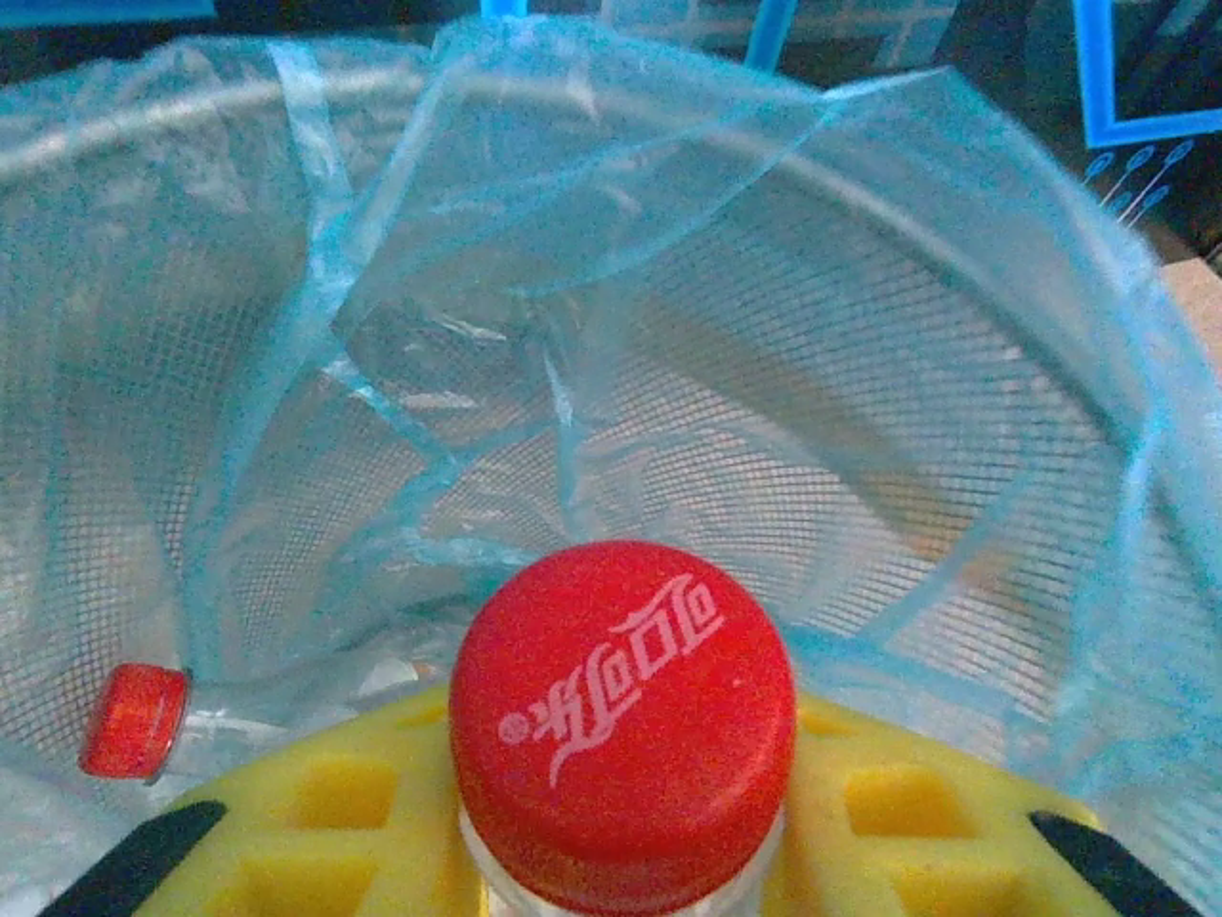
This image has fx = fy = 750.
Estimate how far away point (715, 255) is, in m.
0.185
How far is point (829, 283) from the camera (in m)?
0.179
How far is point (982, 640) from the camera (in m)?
0.173
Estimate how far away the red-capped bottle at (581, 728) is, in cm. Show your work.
True span ≈ 2.8 cm
Opposite edges: (451, 728), (793, 728)
Span in the image = 793 - 451 = 342 px
Distance = focal length * true span / span in the image = 750 * 2.8 / 342 = 6.1 cm
